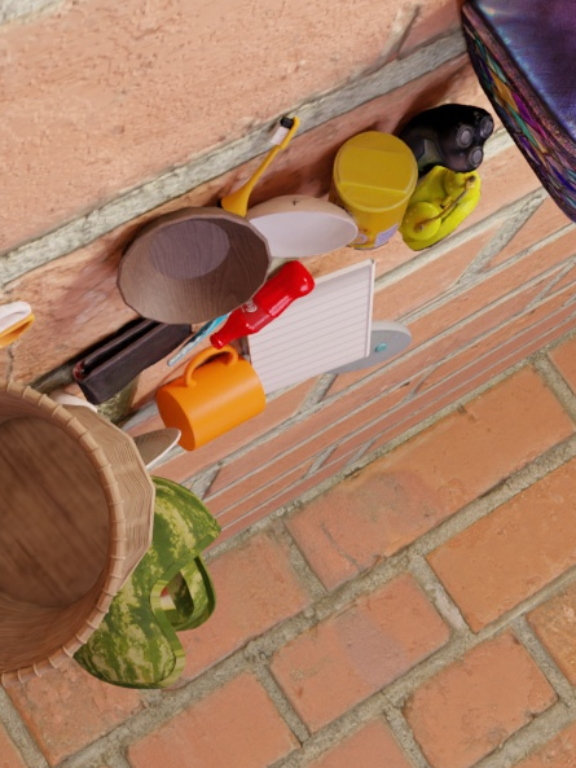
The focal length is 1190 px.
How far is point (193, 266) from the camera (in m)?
0.872
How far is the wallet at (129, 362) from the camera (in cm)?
107.2
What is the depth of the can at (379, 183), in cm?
98.8
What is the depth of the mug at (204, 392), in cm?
129.8
